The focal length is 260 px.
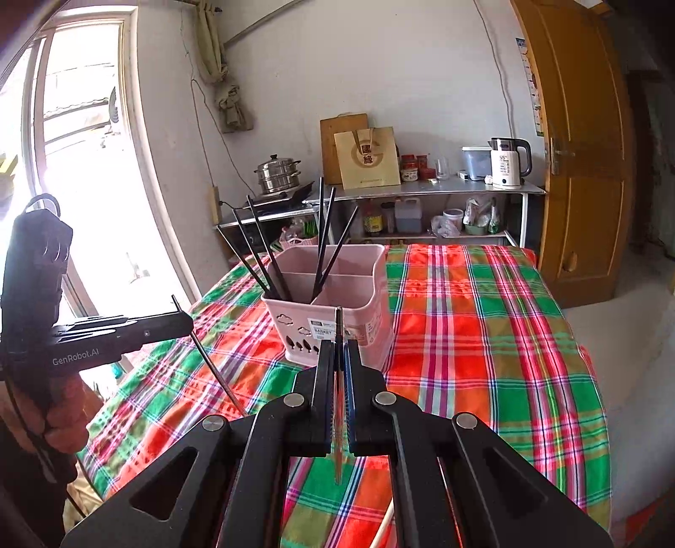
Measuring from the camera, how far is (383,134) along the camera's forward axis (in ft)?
3.776

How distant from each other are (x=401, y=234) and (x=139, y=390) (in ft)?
4.888

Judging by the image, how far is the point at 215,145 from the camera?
1386 millimetres

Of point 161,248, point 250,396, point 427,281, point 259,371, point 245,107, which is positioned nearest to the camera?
point 250,396

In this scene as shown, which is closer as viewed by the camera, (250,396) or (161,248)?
(250,396)

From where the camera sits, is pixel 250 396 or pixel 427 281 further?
pixel 427 281

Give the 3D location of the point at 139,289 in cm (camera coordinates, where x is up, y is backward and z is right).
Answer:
(-9.3, -272.8, -261.1)

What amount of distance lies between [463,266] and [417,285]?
12.1cm

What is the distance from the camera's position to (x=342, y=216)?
60.11 inches

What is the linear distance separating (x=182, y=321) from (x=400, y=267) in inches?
17.95

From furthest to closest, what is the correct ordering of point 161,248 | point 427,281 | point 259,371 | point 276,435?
point 161,248, point 427,281, point 259,371, point 276,435

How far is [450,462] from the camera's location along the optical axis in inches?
2.29

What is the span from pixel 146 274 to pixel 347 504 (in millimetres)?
3992

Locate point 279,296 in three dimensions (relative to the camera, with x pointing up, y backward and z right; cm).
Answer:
(-1.9, -34.7, -7.6)

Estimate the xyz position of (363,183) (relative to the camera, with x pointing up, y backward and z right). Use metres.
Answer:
(0.531, -1.316, 0.149)

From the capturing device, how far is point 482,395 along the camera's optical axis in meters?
0.245

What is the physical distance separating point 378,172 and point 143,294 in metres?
2.980

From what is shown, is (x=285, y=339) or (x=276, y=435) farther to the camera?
(x=285, y=339)

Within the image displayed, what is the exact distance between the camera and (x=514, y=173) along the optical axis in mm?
880

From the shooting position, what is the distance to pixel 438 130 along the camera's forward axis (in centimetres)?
126.0

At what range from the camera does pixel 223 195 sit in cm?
153.1

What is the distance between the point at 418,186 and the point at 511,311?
1000mm

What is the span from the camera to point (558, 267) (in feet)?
3.369
